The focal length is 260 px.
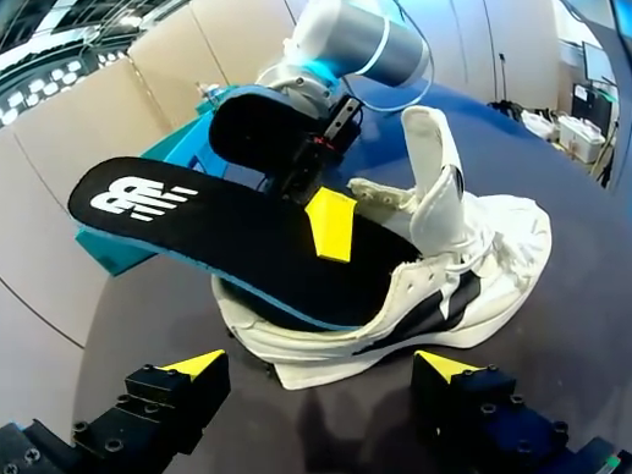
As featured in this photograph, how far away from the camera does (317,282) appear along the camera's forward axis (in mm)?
130

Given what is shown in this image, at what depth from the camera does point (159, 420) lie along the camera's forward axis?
0.157 feet

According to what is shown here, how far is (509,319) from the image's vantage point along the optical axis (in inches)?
6.61

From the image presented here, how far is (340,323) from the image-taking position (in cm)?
12.8

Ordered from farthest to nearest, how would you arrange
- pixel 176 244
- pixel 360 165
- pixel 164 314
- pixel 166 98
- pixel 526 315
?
1. pixel 166 98
2. pixel 360 165
3. pixel 164 314
4. pixel 526 315
5. pixel 176 244

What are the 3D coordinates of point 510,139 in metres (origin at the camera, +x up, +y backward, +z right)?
(0.181, -0.339, 0.340)

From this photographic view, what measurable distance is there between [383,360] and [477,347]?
80 millimetres

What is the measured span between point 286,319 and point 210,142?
0.152 metres

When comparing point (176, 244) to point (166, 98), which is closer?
point (176, 244)

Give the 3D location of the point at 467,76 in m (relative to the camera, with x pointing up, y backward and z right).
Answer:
(1.463, -1.673, 1.316)

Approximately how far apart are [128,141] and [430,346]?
9.519ft

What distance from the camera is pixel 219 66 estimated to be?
1.884 m

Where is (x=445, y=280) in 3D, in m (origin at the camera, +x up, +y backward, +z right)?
(-0.025, -0.140, 0.078)

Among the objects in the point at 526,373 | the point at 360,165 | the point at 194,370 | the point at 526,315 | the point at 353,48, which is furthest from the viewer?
the point at 360,165

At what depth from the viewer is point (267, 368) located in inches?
8.47

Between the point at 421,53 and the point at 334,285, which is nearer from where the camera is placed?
the point at 334,285

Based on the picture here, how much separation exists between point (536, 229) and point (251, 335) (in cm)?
22.0

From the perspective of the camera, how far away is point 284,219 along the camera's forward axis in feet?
0.467

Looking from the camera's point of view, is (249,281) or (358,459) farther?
(358,459)

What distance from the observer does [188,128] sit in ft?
2.040

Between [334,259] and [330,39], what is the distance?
248mm

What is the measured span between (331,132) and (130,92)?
2.919 meters

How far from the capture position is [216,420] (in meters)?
0.187
